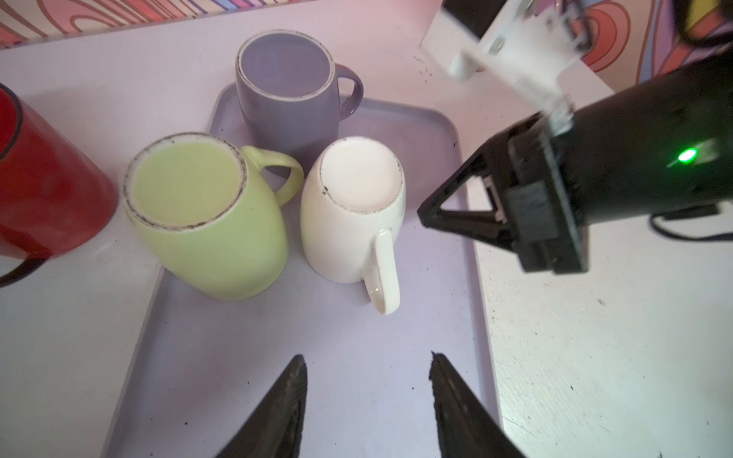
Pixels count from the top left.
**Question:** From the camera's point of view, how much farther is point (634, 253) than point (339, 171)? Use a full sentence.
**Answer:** The depth of point (634, 253) exceeds that of point (339, 171) by 15.1 centimeters.

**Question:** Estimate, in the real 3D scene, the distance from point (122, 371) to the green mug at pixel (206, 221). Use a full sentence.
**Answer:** The straight-line distance between point (122, 371) and the green mug at pixel (206, 221) is 14.7 centimeters.

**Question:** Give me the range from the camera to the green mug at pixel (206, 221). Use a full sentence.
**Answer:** The z-distance from the camera to the green mug at pixel (206, 221) is 12.6 centimeters.

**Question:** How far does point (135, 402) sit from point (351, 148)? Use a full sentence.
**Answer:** Taking depth into account, point (351, 148) and point (135, 402) are 21.5 centimeters apart.

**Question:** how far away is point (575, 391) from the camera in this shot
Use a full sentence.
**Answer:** Point (575, 391) is at a depth of 23.1 centimeters.

